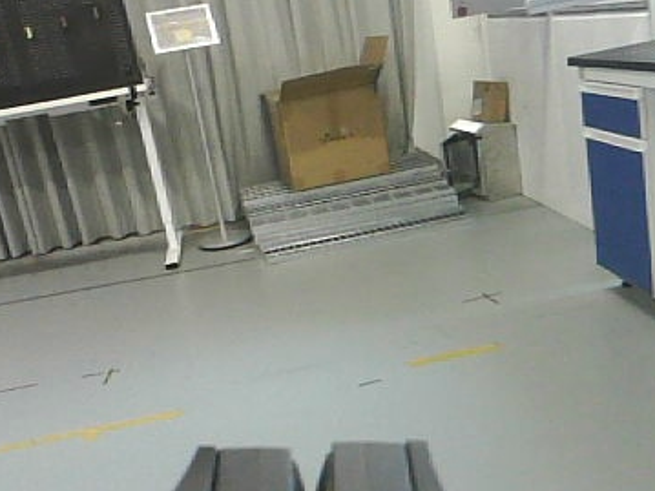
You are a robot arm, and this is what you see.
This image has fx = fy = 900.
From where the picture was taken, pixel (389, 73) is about 4.81 m away.
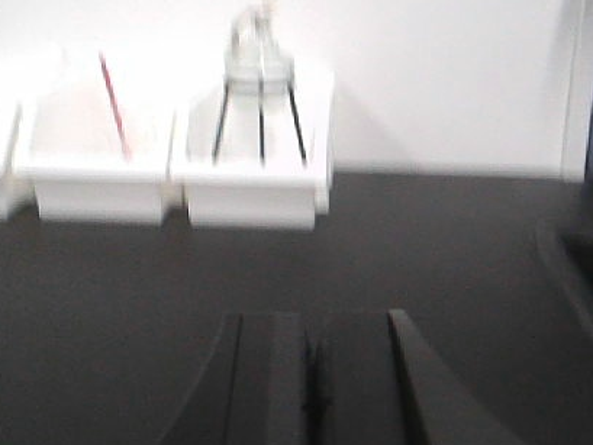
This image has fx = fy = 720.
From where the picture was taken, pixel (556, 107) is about 0.88 m away.
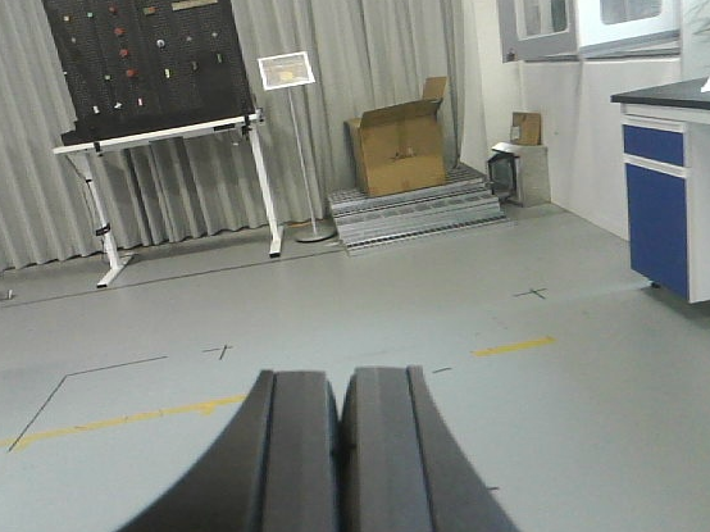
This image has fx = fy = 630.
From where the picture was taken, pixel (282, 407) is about 0.10 m away.
